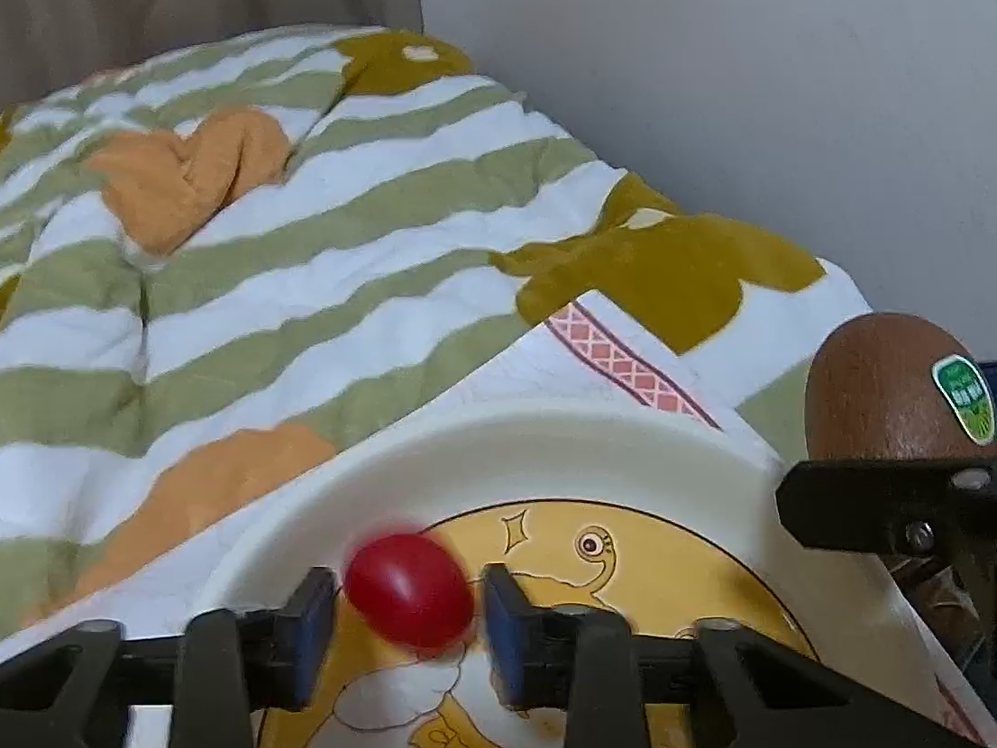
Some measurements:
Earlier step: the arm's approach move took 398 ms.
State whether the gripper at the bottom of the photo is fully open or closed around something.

The gripper is closed around a small red object.

Please estimate how far the plate @ 499,443 lies from the blurred red tomato @ 409,589.

The distance is about 2 inches.

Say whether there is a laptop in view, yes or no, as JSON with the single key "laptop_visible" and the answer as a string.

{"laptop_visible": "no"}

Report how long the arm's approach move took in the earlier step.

398 ms

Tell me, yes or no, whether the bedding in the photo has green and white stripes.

Yes, the bedding has green and white stripes.

